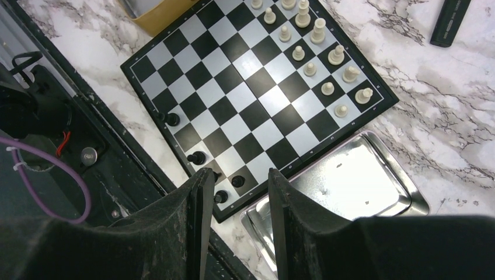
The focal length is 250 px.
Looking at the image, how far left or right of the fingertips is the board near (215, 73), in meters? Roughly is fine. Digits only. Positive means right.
-0.04

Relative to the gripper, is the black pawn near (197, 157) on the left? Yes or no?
Yes

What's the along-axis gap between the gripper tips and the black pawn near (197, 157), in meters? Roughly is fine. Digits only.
0.12

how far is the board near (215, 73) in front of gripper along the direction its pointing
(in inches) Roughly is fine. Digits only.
9

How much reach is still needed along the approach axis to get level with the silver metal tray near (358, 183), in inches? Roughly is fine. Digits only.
3

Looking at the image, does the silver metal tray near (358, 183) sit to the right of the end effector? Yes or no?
Yes

